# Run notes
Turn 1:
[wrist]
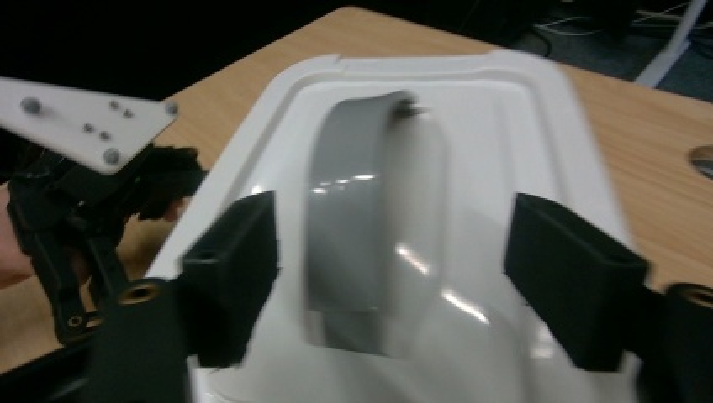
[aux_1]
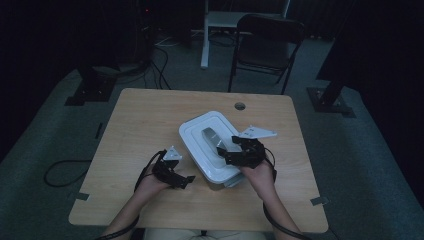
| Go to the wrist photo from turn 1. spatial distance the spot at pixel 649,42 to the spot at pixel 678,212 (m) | 1.79 |
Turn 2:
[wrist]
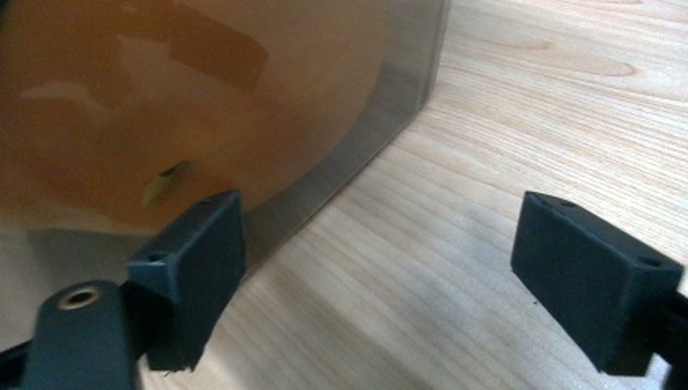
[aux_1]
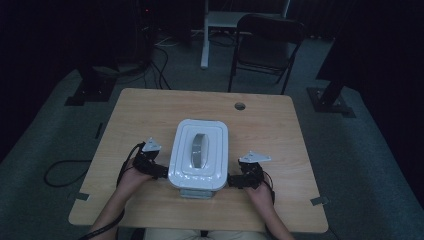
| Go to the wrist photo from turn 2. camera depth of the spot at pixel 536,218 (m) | 0.09 |
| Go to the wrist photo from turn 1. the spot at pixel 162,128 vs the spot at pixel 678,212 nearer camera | spot at pixel 162,128 |
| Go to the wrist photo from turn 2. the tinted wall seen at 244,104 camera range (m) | 0.10 |
